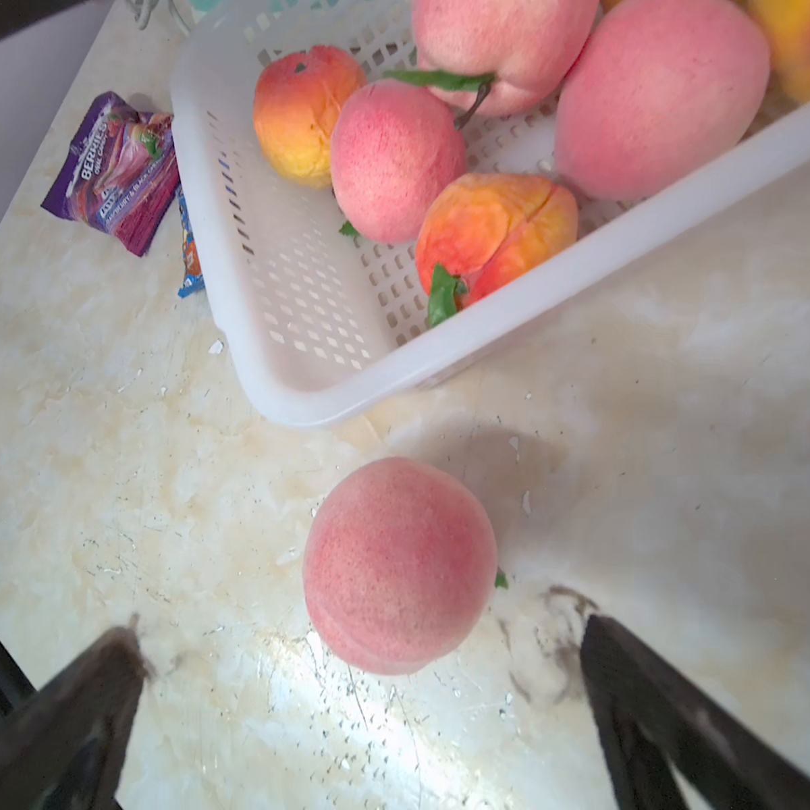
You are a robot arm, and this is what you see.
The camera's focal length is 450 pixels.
[request] If a photographer sorted just the wrinkled orange peach at (x=309, y=82) and the large pink peach at (x=399, y=558) into near and far layers, would the large pink peach at (x=399, y=558) go in the background or the foreground?
[reply] the foreground
[request] Using a depth slice that isolates whichever of the large pink peach at (x=399, y=558) and the wrinkled orange peach at (x=309, y=82) is nearer, would the slice contain the wrinkled orange peach at (x=309, y=82)?
[reply] no
